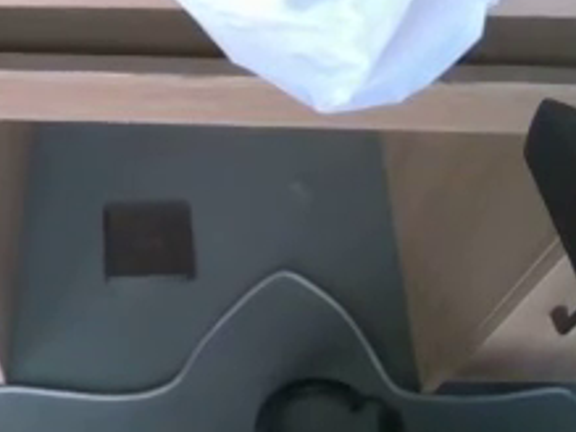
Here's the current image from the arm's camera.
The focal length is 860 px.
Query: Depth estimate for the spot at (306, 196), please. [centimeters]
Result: 118.8
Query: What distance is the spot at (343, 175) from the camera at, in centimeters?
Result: 121.3
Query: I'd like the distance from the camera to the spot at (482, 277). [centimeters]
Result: 90.5
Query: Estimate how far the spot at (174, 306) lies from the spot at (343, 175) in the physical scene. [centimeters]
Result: 30.2
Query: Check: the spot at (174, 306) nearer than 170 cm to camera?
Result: yes
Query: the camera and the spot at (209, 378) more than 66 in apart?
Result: no
